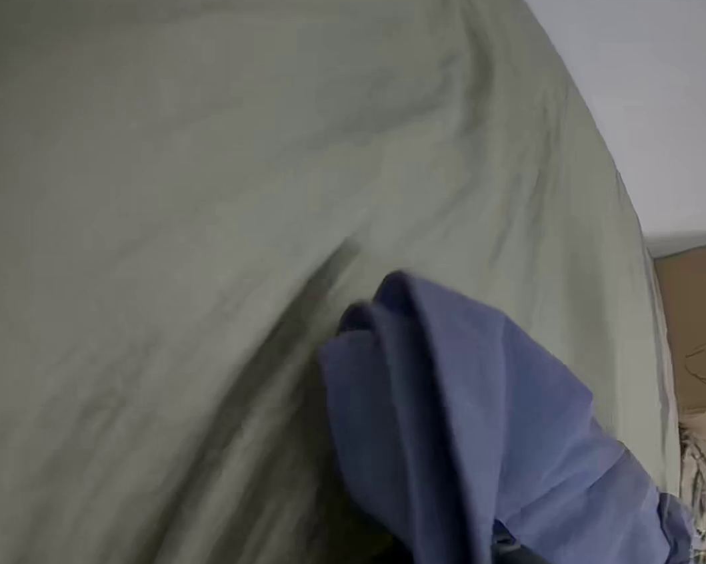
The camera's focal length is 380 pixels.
**Question:** What's the distance to the spot at (168, 222) from the camera position (centimetres)? Tell me briefly.
**Answer:** About 9.0 cm from the camera.

**Question:** Which is nearer in depth, the spot at (636, 102) or the spot at (652, 171)? Tell me briefly.
**Answer:** The spot at (636, 102) is nearer the lens.

**Question:** The spot at (682, 185) nearer to the lens than the spot at (227, 174)? Return a boolean.
**Answer:** false

**Question:** Distance of the spot at (695, 210) from the lens (centimetres)? Tell me briefly.
**Answer:** Maybe 83.4 cm.

